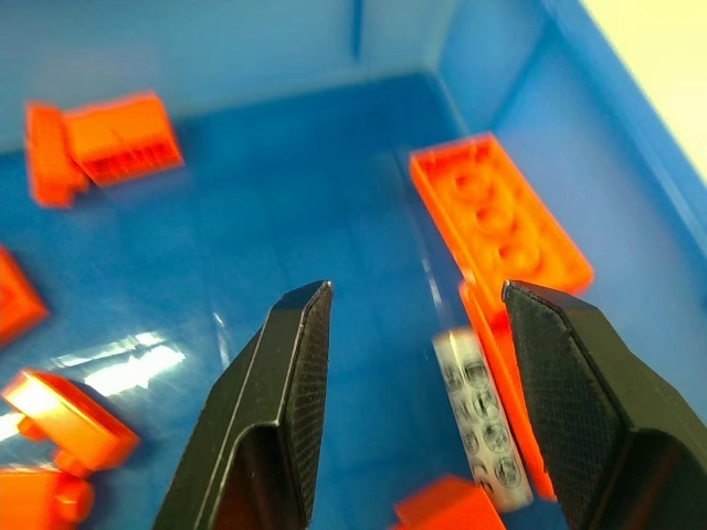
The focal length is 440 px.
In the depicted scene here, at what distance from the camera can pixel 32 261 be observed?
146mm

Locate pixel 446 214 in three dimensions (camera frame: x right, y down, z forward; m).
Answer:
(0.033, -0.017, 0.145)

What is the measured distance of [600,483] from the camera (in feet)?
0.207

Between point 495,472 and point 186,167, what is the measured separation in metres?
0.147

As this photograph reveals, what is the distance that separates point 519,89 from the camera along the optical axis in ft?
0.453

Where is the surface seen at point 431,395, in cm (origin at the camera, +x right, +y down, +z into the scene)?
(2.6, 4.1, 13.7)

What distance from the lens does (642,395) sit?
0.061 m

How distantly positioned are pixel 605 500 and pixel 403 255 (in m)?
0.100

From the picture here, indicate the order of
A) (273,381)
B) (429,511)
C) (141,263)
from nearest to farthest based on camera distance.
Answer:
(273,381)
(429,511)
(141,263)

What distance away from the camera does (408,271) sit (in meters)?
0.152

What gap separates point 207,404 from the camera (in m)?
0.065

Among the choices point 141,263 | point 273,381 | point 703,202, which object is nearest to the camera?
point 273,381

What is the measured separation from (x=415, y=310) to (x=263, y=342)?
8.2 centimetres

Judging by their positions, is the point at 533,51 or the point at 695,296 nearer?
the point at 695,296

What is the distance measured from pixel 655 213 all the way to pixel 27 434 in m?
0.170

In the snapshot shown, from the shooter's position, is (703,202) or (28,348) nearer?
(703,202)

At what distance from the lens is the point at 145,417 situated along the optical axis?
130 mm

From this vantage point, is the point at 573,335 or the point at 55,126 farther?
the point at 55,126

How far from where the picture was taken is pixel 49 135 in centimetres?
14.9

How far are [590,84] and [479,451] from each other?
0.345 feet

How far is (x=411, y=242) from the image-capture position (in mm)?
156

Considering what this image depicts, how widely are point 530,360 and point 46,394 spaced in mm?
123

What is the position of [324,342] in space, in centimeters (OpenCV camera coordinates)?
(-0.5, 1.6, 8.9)
